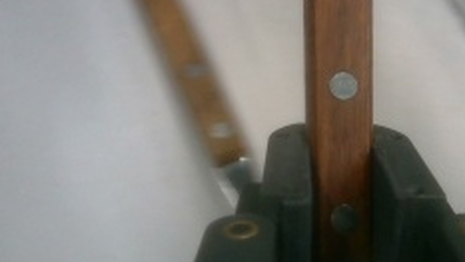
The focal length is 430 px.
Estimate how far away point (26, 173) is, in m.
0.14
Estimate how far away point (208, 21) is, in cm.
18.7
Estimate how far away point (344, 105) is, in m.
0.09
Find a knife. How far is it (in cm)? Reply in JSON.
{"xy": [184, 55], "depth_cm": 16.5}
